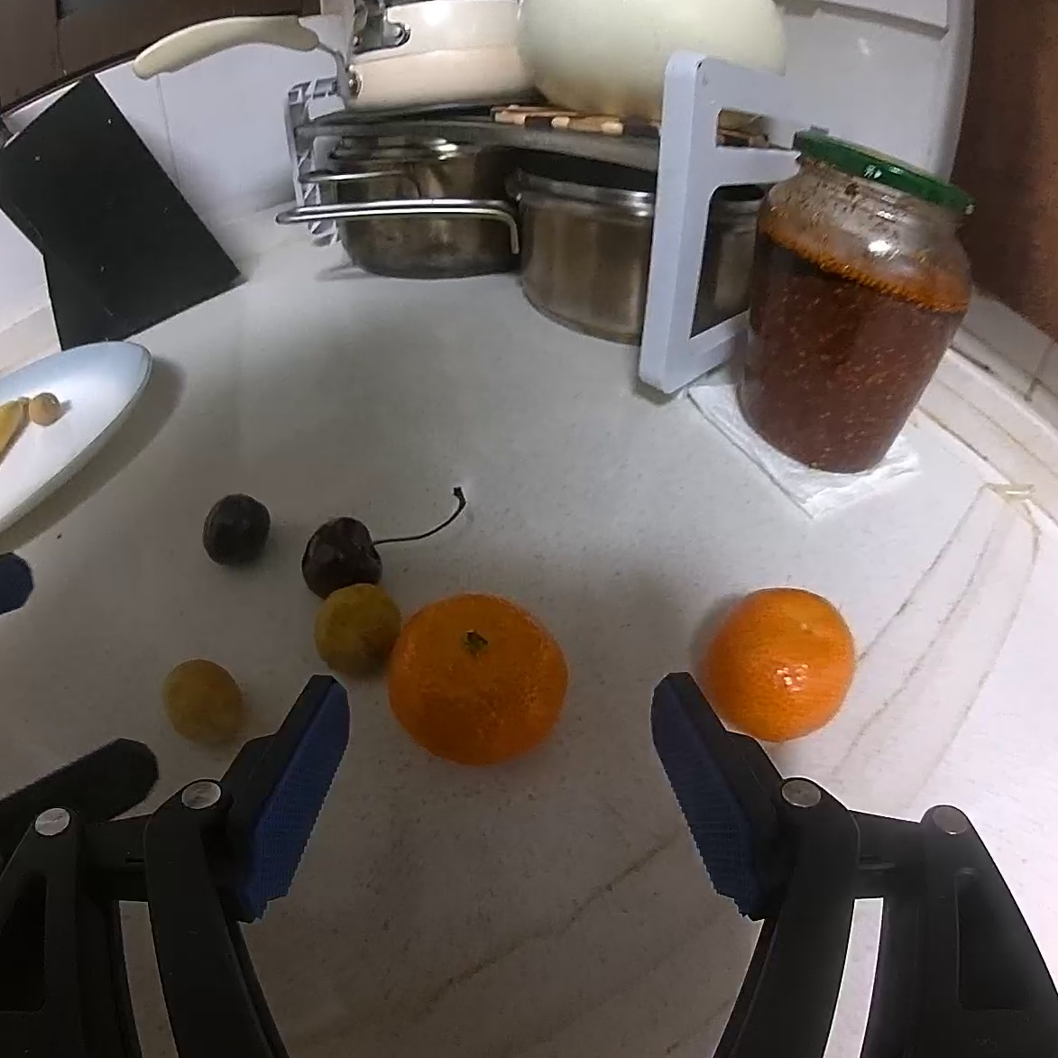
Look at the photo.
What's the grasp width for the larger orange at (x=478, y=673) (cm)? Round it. 5 centimeters
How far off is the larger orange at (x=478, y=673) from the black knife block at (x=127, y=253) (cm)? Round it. 43 centimeters
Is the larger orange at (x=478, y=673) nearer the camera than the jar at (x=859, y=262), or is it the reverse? the larger orange
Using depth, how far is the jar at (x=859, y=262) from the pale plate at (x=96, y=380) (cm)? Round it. 44 centimeters
